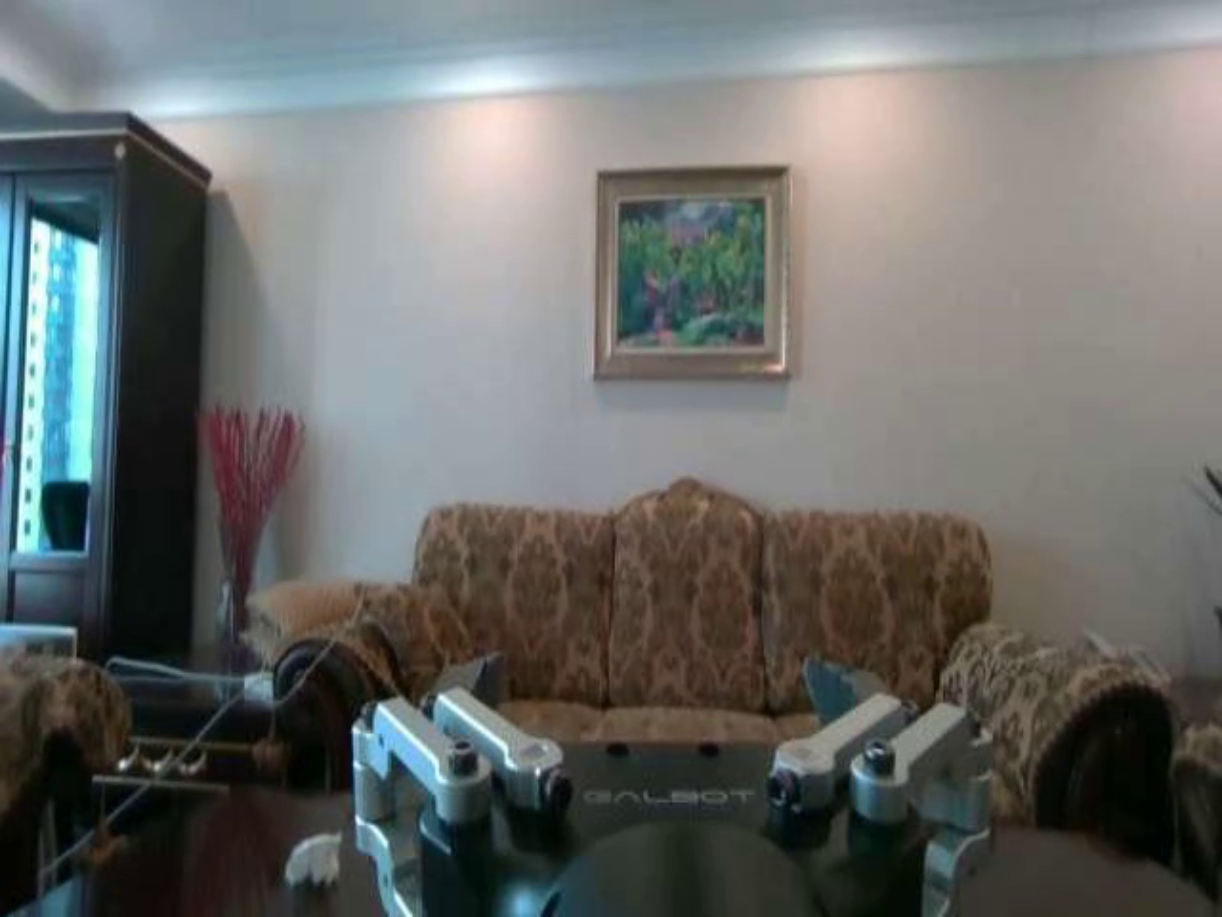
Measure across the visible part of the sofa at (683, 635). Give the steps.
Actual size ≈ 254.2 cm
Edges: (296, 584), (1165, 700)
Size in the image = √((1165 − 296)² + (700 − 584)²) = 877 px
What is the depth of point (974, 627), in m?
1.966
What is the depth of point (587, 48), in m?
2.601
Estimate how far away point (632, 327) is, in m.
2.525
